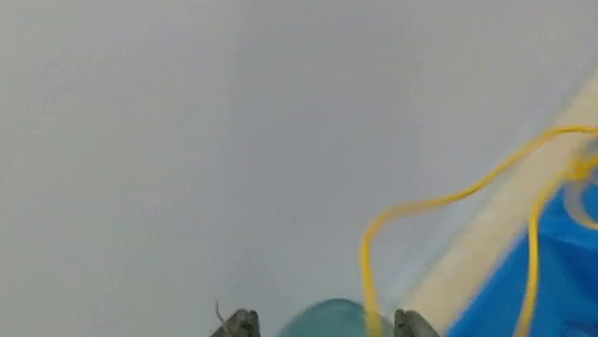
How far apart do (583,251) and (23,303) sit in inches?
21.58

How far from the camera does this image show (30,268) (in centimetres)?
65.1

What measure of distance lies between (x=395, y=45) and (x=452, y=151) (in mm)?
167

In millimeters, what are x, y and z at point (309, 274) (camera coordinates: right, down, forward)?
(14, 133, 800)

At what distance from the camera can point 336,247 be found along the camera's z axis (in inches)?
31.88

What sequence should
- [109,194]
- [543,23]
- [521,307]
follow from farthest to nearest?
[543,23], [109,194], [521,307]

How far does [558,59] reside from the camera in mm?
912

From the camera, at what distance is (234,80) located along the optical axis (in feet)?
2.334

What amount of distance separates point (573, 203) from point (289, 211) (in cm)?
31.3

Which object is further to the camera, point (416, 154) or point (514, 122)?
point (514, 122)

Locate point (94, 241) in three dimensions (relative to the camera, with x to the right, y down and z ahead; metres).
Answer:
(-0.211, 0.077, 0.675)

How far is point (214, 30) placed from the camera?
69.2cm

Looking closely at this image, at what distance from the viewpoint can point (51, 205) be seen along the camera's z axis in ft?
2.134

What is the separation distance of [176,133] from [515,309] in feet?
1.277

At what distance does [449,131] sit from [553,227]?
10.50 inches

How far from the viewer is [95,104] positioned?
653mm

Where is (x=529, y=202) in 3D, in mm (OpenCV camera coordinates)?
(293, 44, 815)

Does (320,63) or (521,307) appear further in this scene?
(320,63)

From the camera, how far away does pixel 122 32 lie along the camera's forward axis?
2.142 feet

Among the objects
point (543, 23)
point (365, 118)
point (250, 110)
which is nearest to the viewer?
point (250, 110)

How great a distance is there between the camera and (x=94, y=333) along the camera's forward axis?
0.692m

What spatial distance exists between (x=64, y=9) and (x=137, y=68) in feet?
0.274

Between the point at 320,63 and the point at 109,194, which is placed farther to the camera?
the point at 320,63
